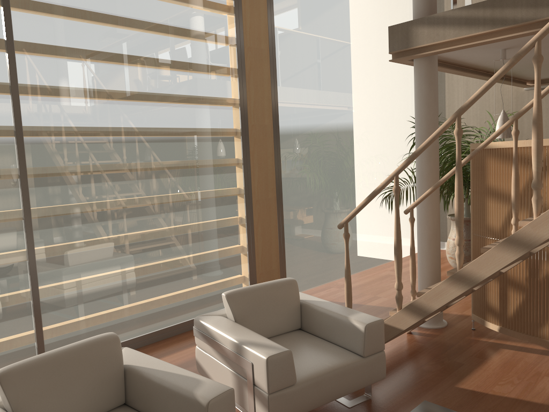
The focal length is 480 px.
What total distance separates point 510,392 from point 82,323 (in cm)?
318

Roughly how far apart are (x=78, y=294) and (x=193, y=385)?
79.1 inches

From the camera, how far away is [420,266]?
435 centimetres

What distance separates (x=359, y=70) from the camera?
6.34 metres

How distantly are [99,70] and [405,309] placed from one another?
2.97m

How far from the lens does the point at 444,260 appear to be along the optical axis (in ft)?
22.6

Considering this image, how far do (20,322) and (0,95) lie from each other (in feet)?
5.44

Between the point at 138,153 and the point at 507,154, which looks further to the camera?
the point at 138,153

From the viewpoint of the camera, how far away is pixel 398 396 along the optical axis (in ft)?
10.3

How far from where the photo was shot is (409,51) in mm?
4112

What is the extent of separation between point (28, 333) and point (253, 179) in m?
2.52

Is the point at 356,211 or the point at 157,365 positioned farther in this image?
the point at 356,211

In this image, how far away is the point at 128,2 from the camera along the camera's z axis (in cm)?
400

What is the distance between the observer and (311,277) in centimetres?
580

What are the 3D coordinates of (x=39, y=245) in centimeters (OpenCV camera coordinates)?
(-177, 30, 357)

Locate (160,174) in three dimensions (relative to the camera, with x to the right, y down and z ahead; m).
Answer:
(-1.02, -0.29, 4.27)

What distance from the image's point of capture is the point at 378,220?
267 inches

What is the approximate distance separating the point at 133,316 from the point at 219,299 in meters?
0.93

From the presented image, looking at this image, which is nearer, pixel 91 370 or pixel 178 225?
pixel 91 370

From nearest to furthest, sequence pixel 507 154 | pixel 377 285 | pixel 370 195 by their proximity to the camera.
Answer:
pixel 370 195, pixel 507 154, pixel 377 285

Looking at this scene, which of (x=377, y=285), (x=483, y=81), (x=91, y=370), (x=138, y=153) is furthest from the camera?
(x=483, y=81)

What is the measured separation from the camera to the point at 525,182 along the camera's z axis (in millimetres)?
3561

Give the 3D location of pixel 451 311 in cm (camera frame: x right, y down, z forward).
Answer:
(176, 105, 473)
